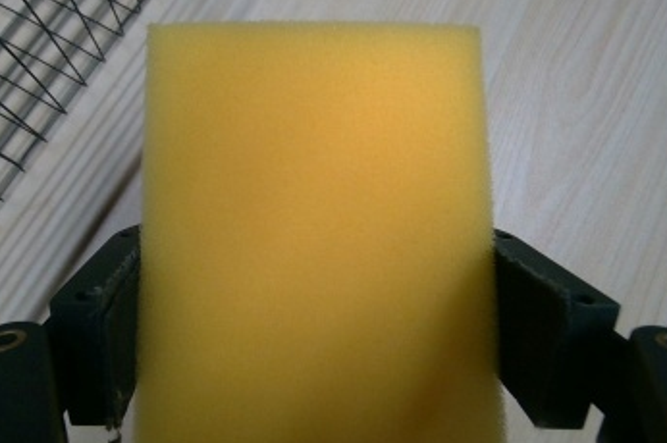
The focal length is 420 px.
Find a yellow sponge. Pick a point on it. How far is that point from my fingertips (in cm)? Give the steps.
Where the fingertips would meet: pixel (307, 247), depth ≈ 11.4 cm
Yellow sponge: pixel (319, 345), depth ≈ 7.5 cm
Ahead = object depth - fingertip depth = 7.5 - 11.4 = -3.9 cm
Right of the fingertips ≈ -0.1 cm
Down from the fingertips ≈ 1.5 cm
Straight-line distance = sqrt(ahead^2 + right^2 + down^2) = sqrt((-3.9)^2 + (-0.1)^2 + 1.5^2) = 4.2 cm
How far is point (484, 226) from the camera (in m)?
0.08
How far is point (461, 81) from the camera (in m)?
0.08
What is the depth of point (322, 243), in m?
0.07
